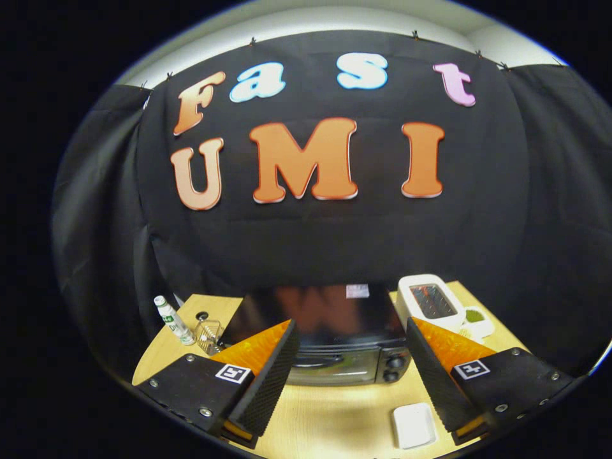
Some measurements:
- Can you tell how far the small white dish seen at (477, 320) is from the camera in centimeters?
- The depth is 36.7 centimeters.
- Can you tell how far the white two-slot toaster seen at (430, 303) is from the camera in centimeters?
- The depth is 34.6 centimeters.
- Can you tell how far the surface at (332, 317) is from the camera in centimeters?
- The depth is 31.2 centimeters.
- Can you tell how far the surface at (403, 299) is from the camera in centimeters?
- The depth is 38.2 centimeters.
- Can you tell how far the black toaster oven seen at (324, 331) is from the camera in centimeters?
- The depth is 28.1 centimeters.
- Can you tell how far the surface at (313, 342) is from the camera in centimeters?
- The depth is 26.0 centimeters.
